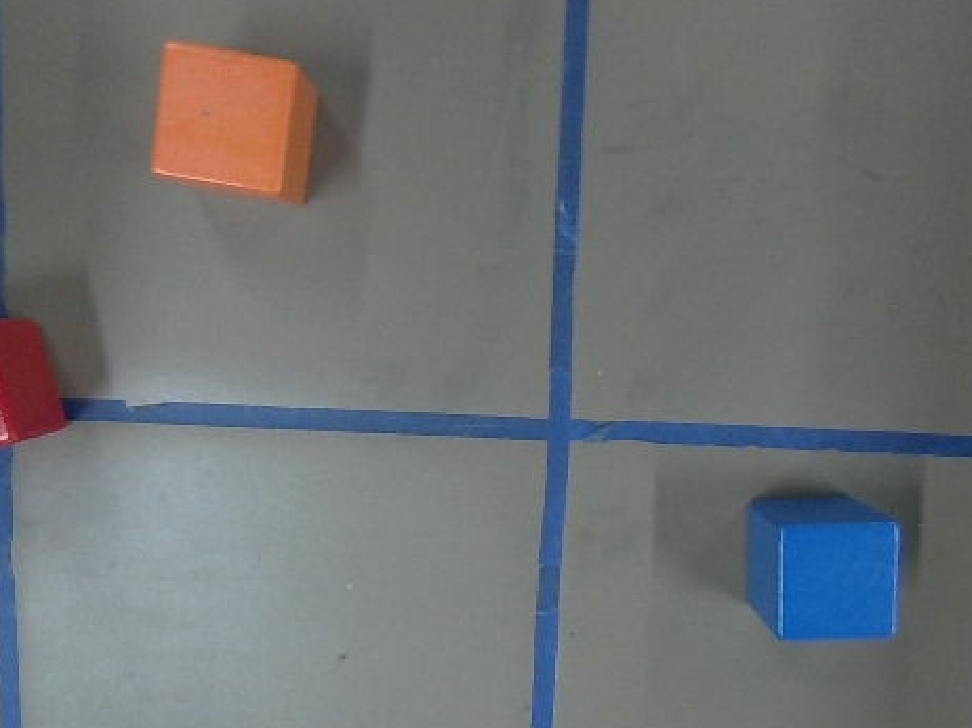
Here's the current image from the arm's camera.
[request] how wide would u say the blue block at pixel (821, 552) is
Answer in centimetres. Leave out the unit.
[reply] 6.1
